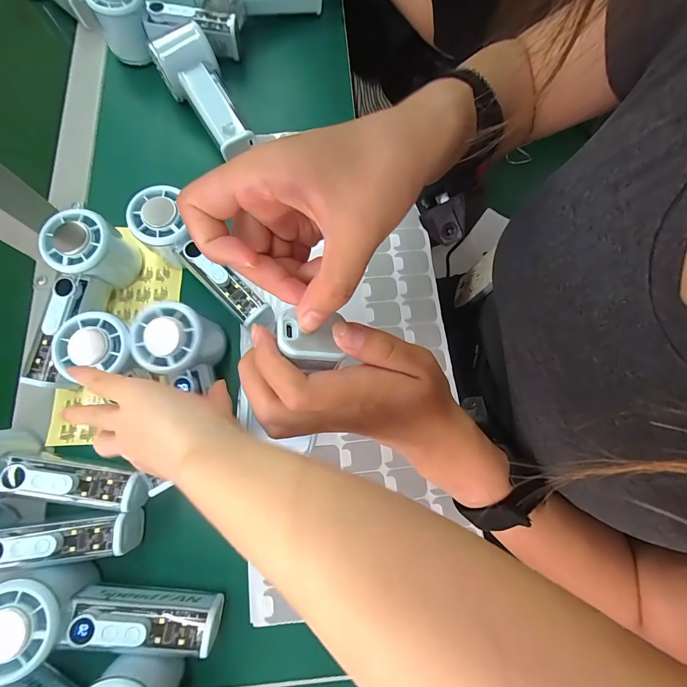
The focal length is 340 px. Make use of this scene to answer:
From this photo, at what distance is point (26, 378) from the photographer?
10.98 inches

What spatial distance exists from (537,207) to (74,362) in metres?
0.360

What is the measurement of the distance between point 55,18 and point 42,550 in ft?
2.138

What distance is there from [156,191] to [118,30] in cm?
23.0

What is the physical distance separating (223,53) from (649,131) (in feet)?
1.443

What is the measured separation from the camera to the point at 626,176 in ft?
0.588

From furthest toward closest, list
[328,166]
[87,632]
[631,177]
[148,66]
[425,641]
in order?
[148,66]
[87,632]
[631,177]
[328,166]
[425,641]

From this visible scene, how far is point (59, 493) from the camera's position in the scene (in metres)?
0.256

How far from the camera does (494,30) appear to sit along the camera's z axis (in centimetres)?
52.9

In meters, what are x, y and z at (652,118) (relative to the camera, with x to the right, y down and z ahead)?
(0.158, -0.114, 0.174)

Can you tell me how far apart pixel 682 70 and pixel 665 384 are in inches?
5.99

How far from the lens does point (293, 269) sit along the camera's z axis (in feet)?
0.610

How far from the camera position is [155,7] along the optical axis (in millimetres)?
372

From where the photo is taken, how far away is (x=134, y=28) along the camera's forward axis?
375mm

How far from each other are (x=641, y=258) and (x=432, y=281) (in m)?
0.187

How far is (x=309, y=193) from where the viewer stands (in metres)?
0.149

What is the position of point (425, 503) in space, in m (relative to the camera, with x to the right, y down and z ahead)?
(0.072, 0.139, 0.297)

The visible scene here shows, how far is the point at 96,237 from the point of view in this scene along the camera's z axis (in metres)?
0.297

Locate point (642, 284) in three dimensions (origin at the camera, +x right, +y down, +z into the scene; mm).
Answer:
(152, -30, 173)

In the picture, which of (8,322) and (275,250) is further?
(8,322)

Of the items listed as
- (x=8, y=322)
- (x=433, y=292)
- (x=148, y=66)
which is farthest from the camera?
(x=8, y=322)

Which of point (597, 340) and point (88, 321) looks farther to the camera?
point (88, 321)

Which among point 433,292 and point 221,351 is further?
point 433,292
